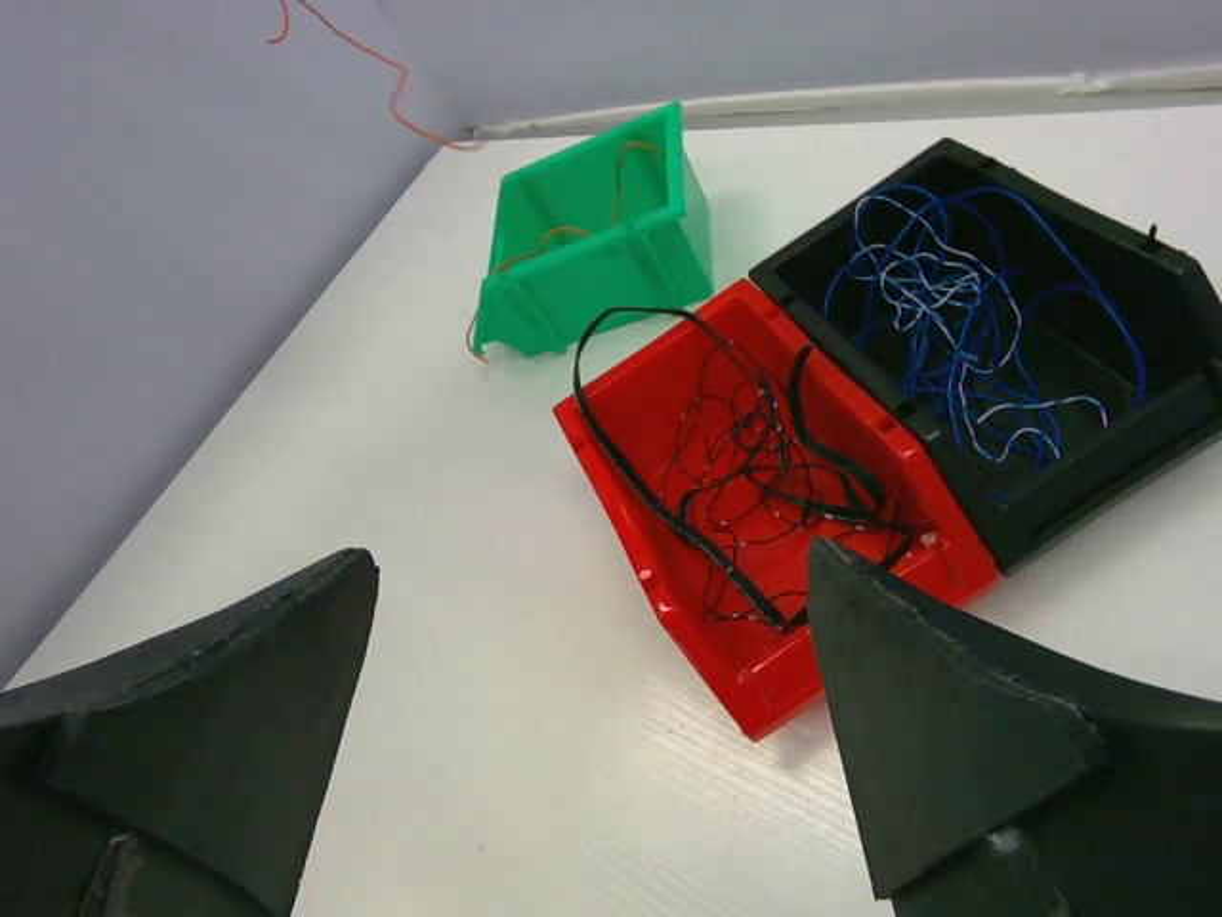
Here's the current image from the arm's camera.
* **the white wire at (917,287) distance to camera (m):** 0.38
